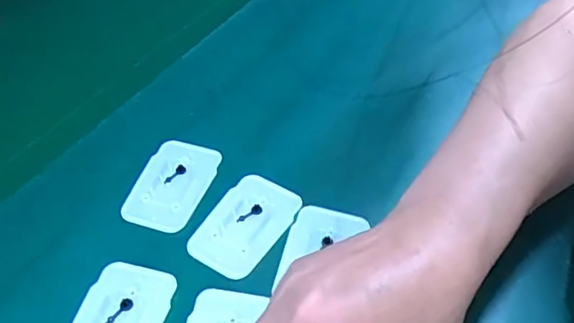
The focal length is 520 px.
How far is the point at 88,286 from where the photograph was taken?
289mm

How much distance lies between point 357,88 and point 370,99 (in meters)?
0.018

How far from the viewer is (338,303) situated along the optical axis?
0.194m

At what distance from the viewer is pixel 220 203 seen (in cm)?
32.3

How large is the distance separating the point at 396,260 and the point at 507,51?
0.537 feet

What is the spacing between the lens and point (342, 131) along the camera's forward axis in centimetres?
37.6

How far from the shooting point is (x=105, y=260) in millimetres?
297

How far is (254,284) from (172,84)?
0.191 meters

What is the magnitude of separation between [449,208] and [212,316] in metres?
0.136

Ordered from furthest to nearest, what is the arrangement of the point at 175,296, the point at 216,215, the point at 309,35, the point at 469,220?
the point at 309,35, the point at 216,215, the point at 175,296, the point at 469,220

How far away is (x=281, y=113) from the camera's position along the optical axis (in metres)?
0.392

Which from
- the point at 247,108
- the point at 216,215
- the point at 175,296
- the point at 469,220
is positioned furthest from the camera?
the point at 247,108

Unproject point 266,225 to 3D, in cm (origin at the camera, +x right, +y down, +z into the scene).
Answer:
(-1.3, 3.9, 31.6)

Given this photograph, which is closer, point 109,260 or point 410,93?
point 109,260

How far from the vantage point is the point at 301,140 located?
1.211 feet

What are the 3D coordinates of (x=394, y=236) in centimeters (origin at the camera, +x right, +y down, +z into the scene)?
(4.5, 3.2, 21.9)

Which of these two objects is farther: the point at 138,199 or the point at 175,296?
the point at 138,199

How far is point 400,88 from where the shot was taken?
0.404 metres

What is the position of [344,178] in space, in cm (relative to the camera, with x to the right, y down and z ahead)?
(3.8, 1.1, 34.2)

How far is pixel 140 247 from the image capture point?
305 millimetres

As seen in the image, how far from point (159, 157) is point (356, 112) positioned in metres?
0.147

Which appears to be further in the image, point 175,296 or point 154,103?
point 154,103

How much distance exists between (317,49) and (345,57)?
1.06 inches
